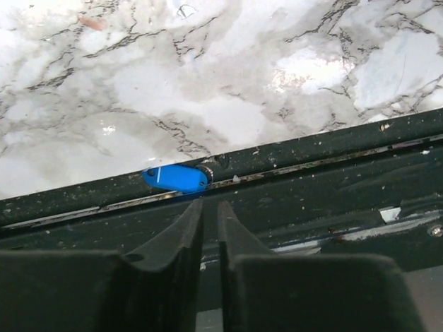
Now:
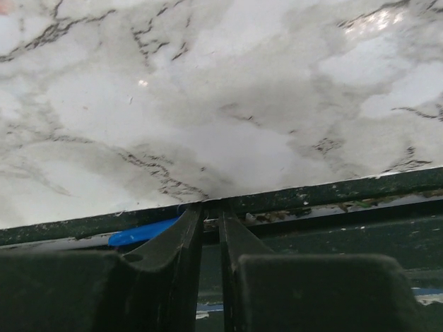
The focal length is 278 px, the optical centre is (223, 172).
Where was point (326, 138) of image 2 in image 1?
[284, 107]
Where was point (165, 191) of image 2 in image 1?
[181, 150]
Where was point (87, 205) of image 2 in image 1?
[123, 164]
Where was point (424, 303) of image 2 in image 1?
[362, 239]
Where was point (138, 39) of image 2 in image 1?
[176, 45]
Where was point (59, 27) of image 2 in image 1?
[131, 38]
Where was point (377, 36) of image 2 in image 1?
[305, 47]
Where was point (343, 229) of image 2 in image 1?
[300, 177]
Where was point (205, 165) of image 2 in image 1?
[210, 128]
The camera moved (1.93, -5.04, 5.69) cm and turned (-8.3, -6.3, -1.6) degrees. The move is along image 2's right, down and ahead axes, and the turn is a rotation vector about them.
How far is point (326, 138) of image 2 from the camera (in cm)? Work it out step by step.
In image 1: (284, 107)
Lens distortion: small
With the camera's turn undone = (284, 107) rotated by (8.3, 6.3, 1.6) degrees = (323, 62)
Parallax in y = 62 - 138 = -76 px
Pixels from centre = 62 - 172 = -110 px
Depth = (focal length * move down - pixels from centre * move ahead) / parallax = (278 * (-5.04) - (-110) * 5.69) / (-76) = (-1401.12 - (-625.9)) / (-76) = -775.22 / (-76) = 10.2 cm
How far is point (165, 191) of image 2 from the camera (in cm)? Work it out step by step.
In image 1: (181, 150)
Lens distortion: small
With the camera's turn undone = (181, 150) rotated by (8.3, 6.3, 1.6) degrees = (213, 108)
Parallax in y = 108 - 191 = -83 px
Pixels from centre = 108 - 172 = -64 px
Depth = (focal length * move down - pixels from centre * move ahead) / parallax = (278 * (-5.04) - (-64) * 5.69) / (-83) = (-1401.12 - (-364.16)) / (-83) = -1036.96 / (-83) = 12.5 cm
